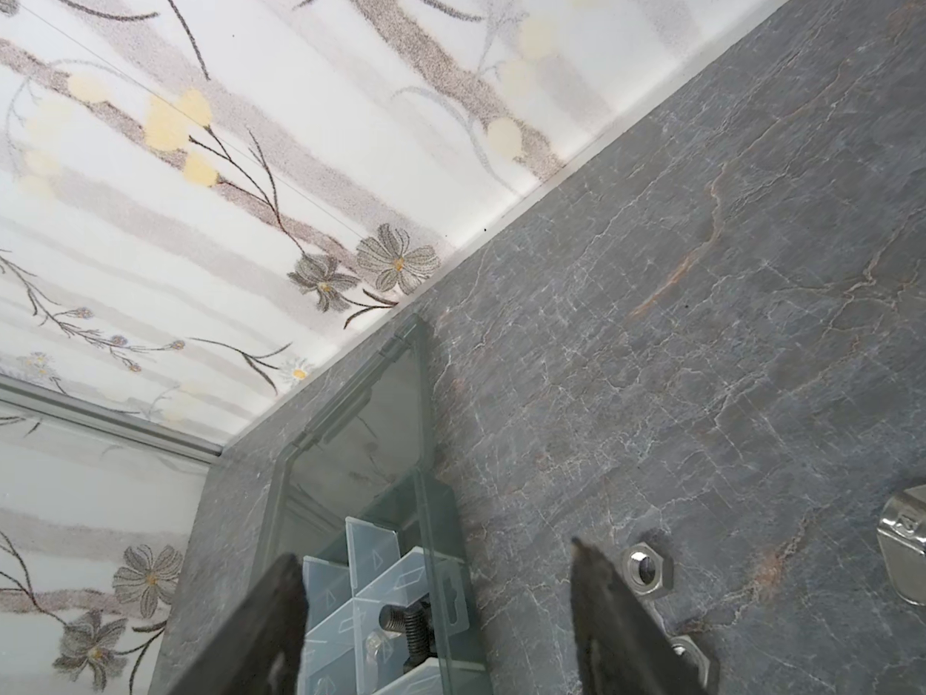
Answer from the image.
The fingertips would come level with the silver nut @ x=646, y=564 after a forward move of 13 centimetres.
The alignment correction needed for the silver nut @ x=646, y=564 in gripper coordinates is 12 centimetres right and 17 centimetres down.
